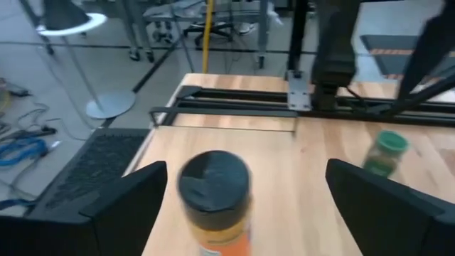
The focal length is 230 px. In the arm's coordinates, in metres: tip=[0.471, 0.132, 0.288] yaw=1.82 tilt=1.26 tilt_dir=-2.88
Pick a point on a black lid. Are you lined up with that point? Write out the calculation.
Black lid: at (212, 192)
Spot straight below the gripper: below the image
Error right in the image: about -0.021 m
Error up in the image: about 0.006 m
Image right, in the arm's axes = (cos(yaw), sin(yaw)) = (cos(1.82), sin(1.82)) = (-0.247, 0.969)
Image up, in the arm's axes = (-sin(yaw), cos(yaw)) = (-0.969, -0.247)
Move = error right * image right + error up * image up = -0.021 * (-0.247, 0.969) + 0.006 * (-0.969, -0.247) = (-0.001, -0.022) m
New position = tip + move = (0.471, 0.132) + (-0.001, -0.022) = (0.470, 0.110) m
Distance to move = sqrt((-0.001)^2 + (-0.022)^2) = 0.022 m
Lined up (within 0.02 m)? 0.022 >= 0.02, so no
